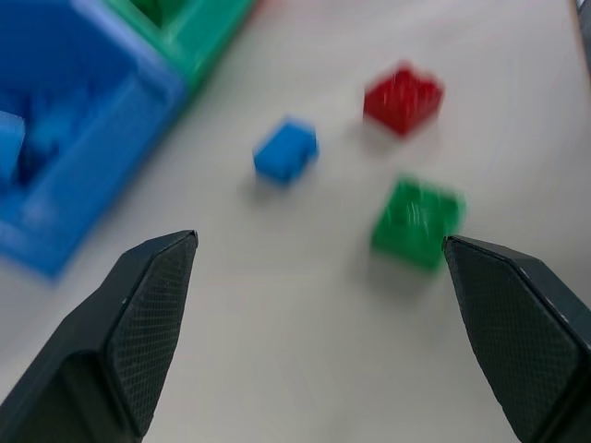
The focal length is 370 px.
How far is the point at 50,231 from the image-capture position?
0.160 m

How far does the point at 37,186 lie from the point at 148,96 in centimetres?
6.8

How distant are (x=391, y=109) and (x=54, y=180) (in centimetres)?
17.0

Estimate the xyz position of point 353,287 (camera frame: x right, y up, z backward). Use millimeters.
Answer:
(25, -28, -156)

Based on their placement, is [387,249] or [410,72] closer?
[387,249]

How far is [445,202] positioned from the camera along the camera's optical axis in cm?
16.4

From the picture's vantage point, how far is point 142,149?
0.606 ft

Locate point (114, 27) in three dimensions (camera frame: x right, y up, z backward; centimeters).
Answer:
(-9.6, 10.4, -19.1)

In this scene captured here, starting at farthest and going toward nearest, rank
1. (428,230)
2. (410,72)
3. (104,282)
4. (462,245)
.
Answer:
(410,72)
(428,230)
(462,245)
(104,282)

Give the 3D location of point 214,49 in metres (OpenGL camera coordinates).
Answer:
(-0.050, 0.108, -0.225)

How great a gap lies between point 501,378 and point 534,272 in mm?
23

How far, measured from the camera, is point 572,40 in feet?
0.729

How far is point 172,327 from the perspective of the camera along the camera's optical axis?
0.081m

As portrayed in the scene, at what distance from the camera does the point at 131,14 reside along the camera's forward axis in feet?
0.649

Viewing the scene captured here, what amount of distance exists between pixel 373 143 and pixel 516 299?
14.2 cm

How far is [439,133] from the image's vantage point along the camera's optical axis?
196mm

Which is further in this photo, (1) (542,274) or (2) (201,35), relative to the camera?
(2) (201,35)

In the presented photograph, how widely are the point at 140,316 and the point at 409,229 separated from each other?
0.403 ft

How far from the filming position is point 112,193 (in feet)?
0.576

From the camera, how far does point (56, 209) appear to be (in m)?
0.161

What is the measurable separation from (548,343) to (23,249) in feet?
0.610

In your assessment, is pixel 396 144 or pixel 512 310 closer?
pixel 512 310

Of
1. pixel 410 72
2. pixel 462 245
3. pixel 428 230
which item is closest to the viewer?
pixel 462 245
